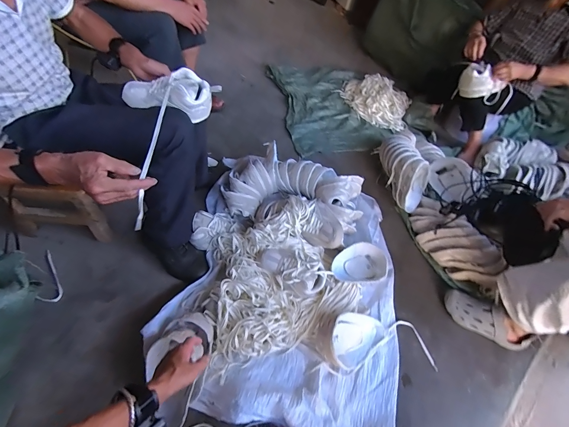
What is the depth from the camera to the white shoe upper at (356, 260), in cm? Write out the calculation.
Opposite edges: (331, 265), (388, 265)
Physical size across the view ≈ 20.4 cm
Size in pixels = 388 − 331 = 57 px
Focal length ≈ 290 px
Depth = focal length × physical size ÷ size in pixels = 290 × 20.4 ÷ 57 = 103.8 cm
